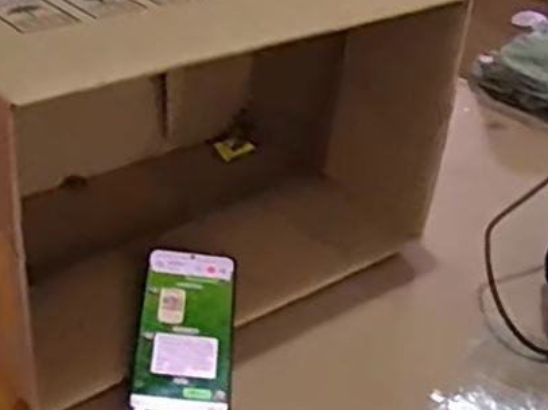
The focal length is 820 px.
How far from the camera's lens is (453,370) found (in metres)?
0.67

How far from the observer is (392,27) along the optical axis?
0.77 m

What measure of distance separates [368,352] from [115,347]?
20.6 centimetres

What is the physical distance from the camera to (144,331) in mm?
635

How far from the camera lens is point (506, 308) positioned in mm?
738

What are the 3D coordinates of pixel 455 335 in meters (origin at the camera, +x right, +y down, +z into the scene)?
(0.158, 0.113, 0.710)

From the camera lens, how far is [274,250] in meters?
0.77

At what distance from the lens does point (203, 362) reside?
24.71 inches

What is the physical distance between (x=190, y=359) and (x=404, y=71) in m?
0.34

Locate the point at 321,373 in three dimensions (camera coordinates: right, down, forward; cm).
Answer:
(3.7, 13.3, 64.4)

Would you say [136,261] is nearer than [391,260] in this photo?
Yes

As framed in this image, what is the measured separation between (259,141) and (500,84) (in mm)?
402

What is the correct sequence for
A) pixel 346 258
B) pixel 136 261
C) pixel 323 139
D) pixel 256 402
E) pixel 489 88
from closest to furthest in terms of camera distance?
pixel 256 402, pixel 136 261, pixel 346 258, pixel 323 139, pixel 489 88

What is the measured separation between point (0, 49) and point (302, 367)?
326 millimetres

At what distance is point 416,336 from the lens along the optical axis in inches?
27.50

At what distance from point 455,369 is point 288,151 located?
1.122 feet

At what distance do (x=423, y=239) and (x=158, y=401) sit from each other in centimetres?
34.3

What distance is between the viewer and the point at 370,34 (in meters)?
0.79

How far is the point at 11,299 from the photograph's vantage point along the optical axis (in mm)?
564

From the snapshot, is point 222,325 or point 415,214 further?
point 415,214

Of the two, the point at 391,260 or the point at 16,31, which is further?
the point at 391,260

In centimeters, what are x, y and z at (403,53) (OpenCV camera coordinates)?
(11.9, -14.0, 76.7)

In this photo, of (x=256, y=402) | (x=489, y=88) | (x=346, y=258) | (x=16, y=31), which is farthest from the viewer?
(x=489, y=88)
